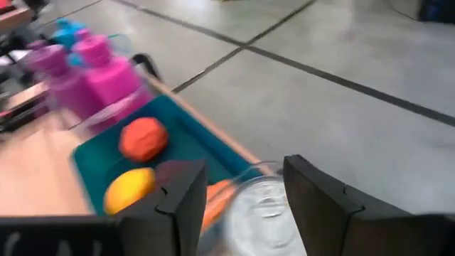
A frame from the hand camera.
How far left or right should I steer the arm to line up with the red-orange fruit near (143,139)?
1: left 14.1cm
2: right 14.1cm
1
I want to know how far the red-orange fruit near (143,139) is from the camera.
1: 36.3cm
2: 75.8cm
1
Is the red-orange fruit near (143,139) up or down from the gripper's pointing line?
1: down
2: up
1
